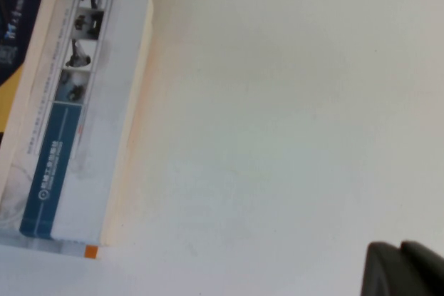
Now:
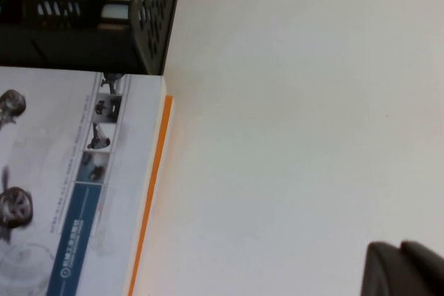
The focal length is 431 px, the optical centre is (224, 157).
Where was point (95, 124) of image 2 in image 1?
[74, 40]
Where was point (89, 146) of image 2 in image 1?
[68, 64]
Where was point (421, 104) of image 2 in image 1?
[422, 36]
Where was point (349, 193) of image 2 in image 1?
[341, 127]
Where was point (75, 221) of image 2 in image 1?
[54, 142]
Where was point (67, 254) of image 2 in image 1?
[45, 176]
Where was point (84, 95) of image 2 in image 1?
[62, 8]
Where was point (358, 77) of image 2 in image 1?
[359, 5]
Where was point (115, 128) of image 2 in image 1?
[96, 46]
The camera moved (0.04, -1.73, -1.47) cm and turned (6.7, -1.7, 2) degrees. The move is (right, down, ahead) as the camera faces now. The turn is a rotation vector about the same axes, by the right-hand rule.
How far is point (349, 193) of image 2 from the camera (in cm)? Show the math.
Match in image 1: (341, 127)
Lens distortion: small
Corrected for the turn = (341, 127) rotated by (-6.7, 1.7, -2) degrees = (354, 173)
Shift in y = 173 - 193 = -20 px
Pixels from centre = 173 - 157 = 16 px
Depth = (focal length · move down - pixels from centre · move ahead) / shift = (431 · (-1.73) - 16 · (-1.47)) / (-20) = (-745.63 - (-23.52)) / (-20) = -722.11 / (-20) = 36.1 cm
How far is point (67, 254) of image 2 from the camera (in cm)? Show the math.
Match in image 1: (45, 176)
Lens distortion: small
Corrected for the turn = (45, 176) rotated by (-6.7, 1.7, -2) degrees = (59, 233)
Shift in y = 233 - 254 = -21 px
Pixels from centre = 233 - 157 = 76 px
Depth = (focal length · move down - pixels from centre · move ahead) / shift = (431 · (-1.73) - 76 · (-1.47)) / (-21) = (-745.63 - (-111.72)) / (-21) = -633.91 / (-21) = 30.2 cm
